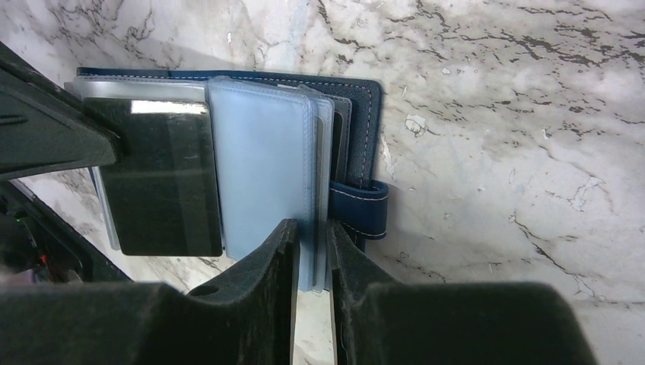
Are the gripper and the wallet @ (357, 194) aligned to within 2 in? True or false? true
